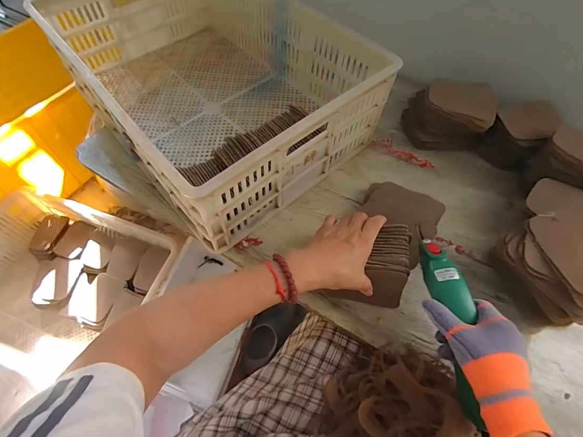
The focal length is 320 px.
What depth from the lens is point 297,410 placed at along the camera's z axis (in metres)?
0.44

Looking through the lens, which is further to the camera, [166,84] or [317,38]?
[166,84]

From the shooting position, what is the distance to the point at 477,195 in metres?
0.63

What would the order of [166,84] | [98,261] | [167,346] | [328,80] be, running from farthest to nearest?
[98,261], [166,84], [328,80], [167,346]

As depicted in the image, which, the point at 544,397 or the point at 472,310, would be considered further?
the point at 544,397

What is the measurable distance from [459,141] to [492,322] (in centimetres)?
41.5

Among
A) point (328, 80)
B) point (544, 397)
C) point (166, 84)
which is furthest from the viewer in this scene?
point (166, 84)

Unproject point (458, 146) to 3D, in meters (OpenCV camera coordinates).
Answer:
(0.342, -0.149, 0.667)

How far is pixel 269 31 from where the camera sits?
716mm

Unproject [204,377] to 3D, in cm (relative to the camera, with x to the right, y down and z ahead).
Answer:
(-25.1, 45.3, 92.4)

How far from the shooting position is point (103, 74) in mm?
769

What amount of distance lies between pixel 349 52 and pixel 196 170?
360 mm

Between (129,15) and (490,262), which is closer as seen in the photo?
(490,262)

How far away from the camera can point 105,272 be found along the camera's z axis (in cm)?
96.7

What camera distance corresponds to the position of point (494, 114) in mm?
600

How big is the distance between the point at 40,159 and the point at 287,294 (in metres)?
1.21

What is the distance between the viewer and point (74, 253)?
3.383ft

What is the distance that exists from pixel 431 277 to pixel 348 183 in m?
0.24

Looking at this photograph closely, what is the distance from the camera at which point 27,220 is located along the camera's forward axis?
3.753 ft

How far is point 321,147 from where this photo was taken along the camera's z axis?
1.783 ft

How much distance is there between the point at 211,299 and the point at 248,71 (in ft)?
2.11

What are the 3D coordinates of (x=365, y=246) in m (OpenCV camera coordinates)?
(0.095, 0.035, 0.420)

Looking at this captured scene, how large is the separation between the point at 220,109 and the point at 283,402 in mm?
581
